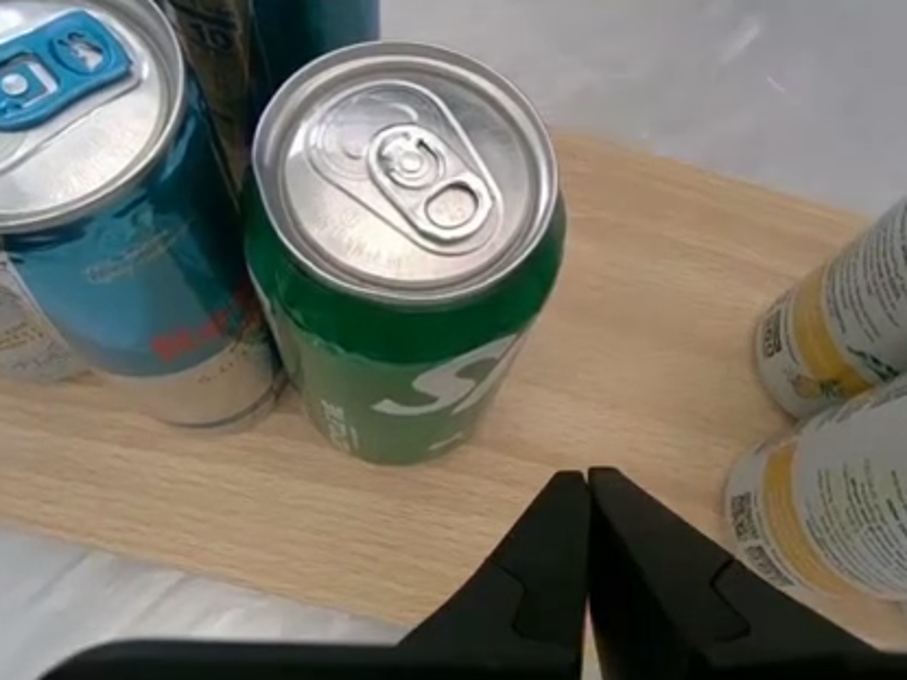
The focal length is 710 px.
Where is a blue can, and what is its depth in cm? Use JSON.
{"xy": [46, 178], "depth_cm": 10.5}
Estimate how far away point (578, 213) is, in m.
0.270
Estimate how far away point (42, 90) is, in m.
0.108
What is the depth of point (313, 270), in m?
0.118
